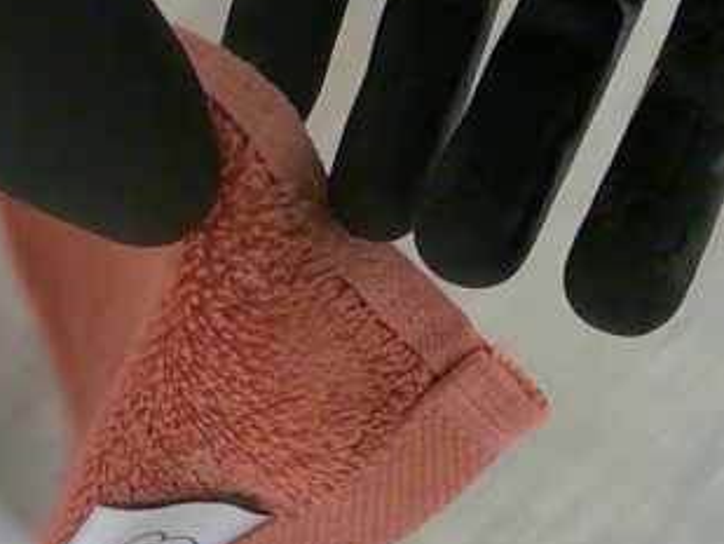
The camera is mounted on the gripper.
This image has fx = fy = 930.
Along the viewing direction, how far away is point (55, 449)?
Somewhere near 0.590 metres.
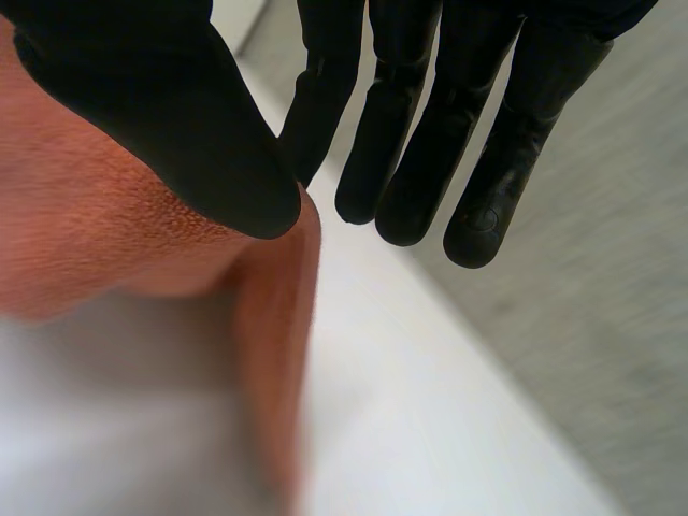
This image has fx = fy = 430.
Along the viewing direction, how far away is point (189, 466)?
Somewhere near 0.243 metres.
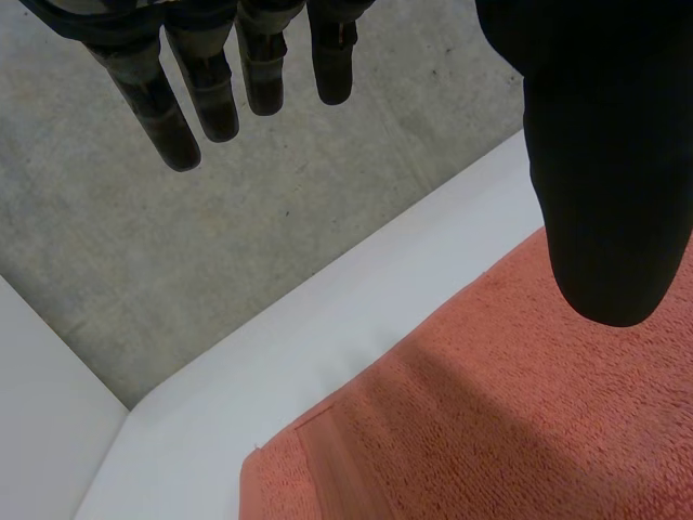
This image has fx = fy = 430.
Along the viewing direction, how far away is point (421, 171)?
Somewhere near 0.665 metres.
